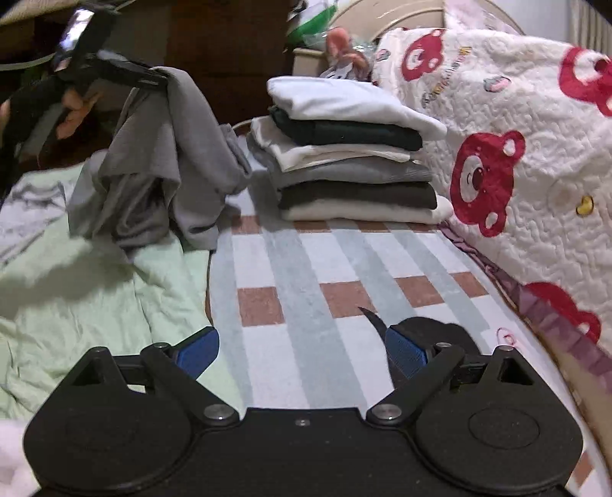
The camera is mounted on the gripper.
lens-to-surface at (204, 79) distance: 65.4 cm.
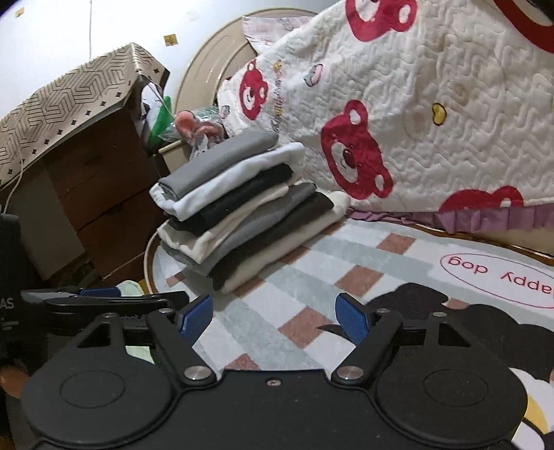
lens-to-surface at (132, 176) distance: 73.9 cm.
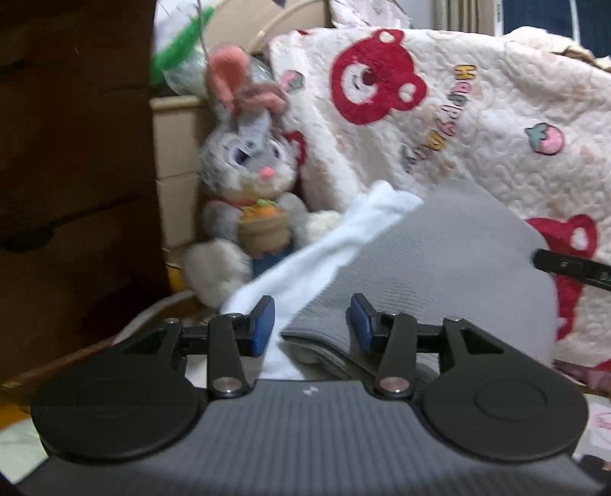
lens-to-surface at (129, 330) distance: 29.3 cm.
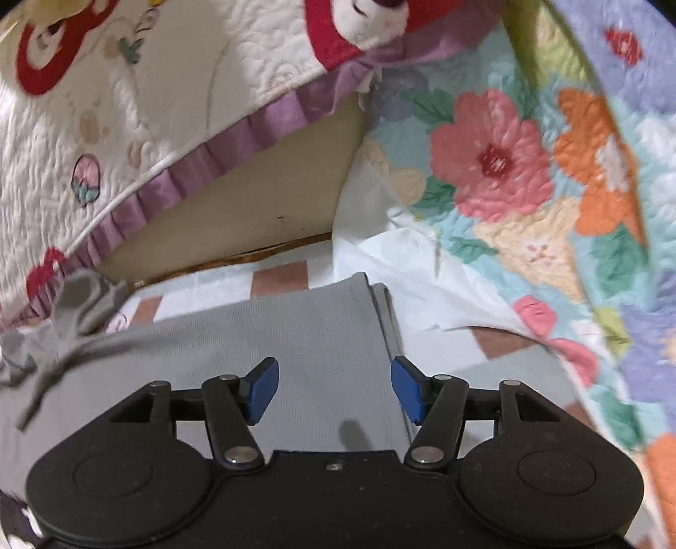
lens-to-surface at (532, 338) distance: 22.2 cm.
